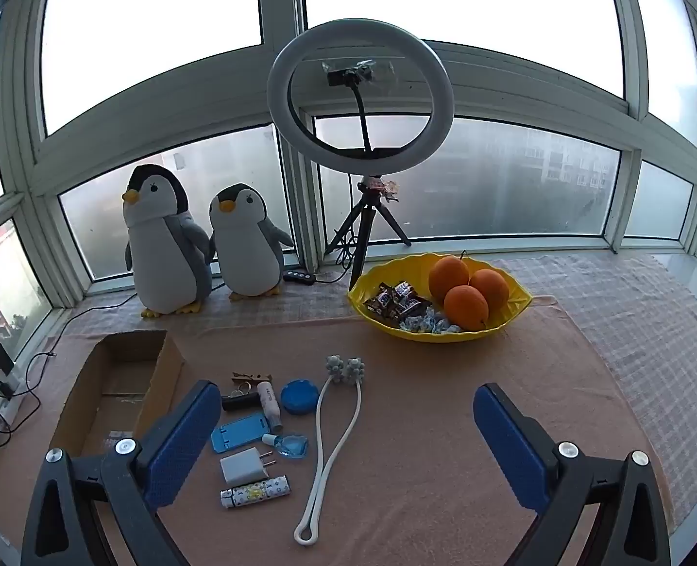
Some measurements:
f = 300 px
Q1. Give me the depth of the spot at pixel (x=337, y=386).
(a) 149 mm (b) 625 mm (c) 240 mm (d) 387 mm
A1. (d)

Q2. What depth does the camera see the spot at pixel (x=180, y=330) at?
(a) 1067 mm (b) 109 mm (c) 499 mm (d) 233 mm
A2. (c)

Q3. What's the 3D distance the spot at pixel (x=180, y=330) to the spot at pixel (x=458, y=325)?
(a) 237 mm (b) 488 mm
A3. (b)

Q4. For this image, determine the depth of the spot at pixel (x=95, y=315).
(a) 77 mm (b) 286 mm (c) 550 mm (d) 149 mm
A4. (c)

